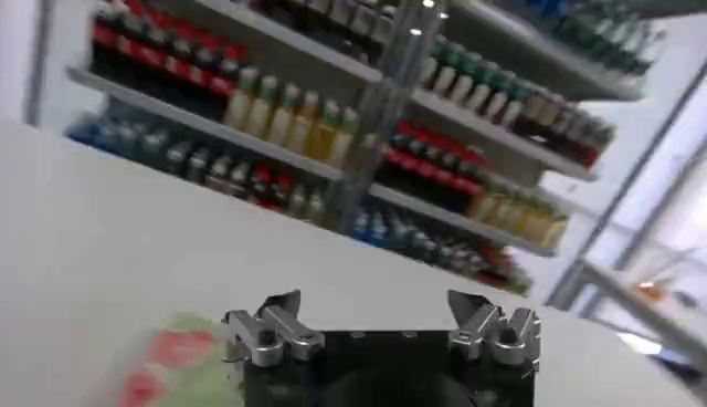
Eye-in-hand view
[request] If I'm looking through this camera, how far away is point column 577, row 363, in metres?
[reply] It's 0.549 m away.
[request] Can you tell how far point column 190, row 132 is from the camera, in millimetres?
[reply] It's roughly 1375 mm from the lens.
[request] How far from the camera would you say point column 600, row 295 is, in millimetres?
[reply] 2552 mm or so.
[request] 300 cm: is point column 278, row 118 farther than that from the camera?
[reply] no
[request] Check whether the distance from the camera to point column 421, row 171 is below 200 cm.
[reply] yes
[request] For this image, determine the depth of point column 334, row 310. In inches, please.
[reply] Point column 334, row 310 sits about 16.1 in away.
